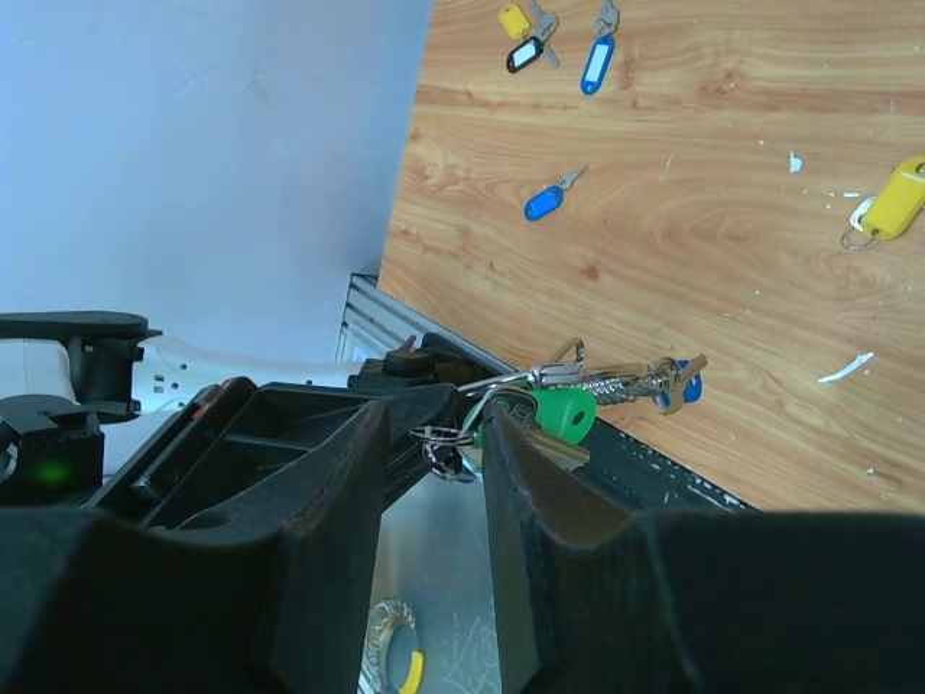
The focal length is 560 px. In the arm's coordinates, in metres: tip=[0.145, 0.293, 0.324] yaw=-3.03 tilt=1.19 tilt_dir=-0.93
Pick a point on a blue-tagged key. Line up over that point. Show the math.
Blue-tagged key: pixel (547, 201)
Where the gripper would land: (841, 394)
Gap right in the image: about -0.231 m
Gap up in the image: about 0.176 m
Image right, in the arm's axes = (cos(yaw), sin(yaw)) = (cos(-3.03), sin(-3.03)) = (-0.994, -0.111)
Image up, in the arm's axes = (-sin(yaw), cos(yaw)) = (0.111, -0.994)
Move = gap right * image right + gap up * image up = -0.231 * (-0.994, -0.111) + 0.176 * (0.111, -0.994) = (0.249, -0.149) m
New position = tip + move = (0.145, 0.293) + (0.249, -0.149) = (0.394, 0.144) m
Distance to move = sqrt(0.249^2 + (-0.149)^2) = 0.290 m
Lined up already (within 0.02 m)? 0.290 >= 0.02, so no
